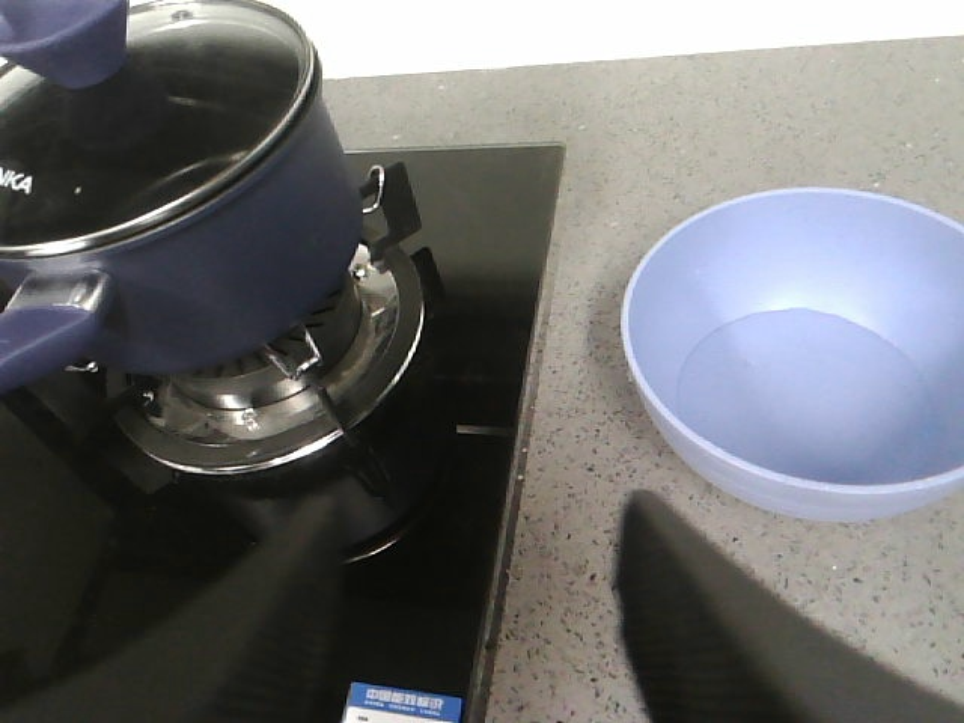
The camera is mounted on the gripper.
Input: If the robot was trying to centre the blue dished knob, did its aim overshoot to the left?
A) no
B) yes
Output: A
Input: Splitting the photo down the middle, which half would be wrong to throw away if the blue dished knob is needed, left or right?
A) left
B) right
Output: A
